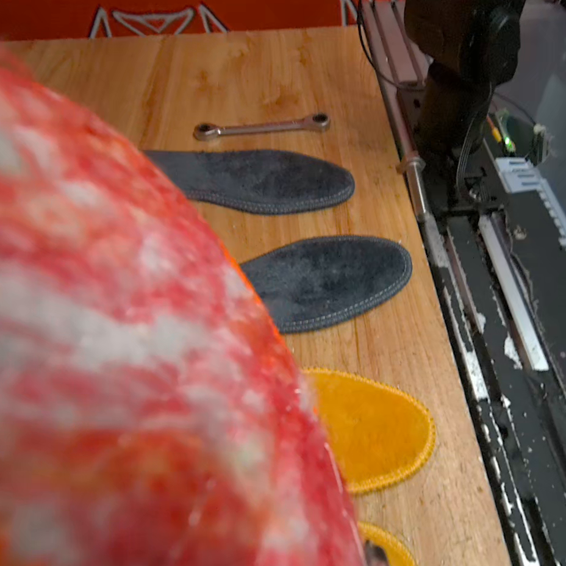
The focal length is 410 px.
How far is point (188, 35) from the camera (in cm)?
53.3
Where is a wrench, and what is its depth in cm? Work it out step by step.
Position in the image: (318, 122)
Edge pixels: (193, 132), (330, 121)
Size in the image = sqrt((330 - 193)^2 + (132 - 121)^2) = 137 px
Real size ≈ 14.1 cm
Distance = focal length * real size / size in the image = 410 * 14.1 / 137 = 42.2 cm
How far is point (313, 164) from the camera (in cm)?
39.4
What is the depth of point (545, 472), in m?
0.26
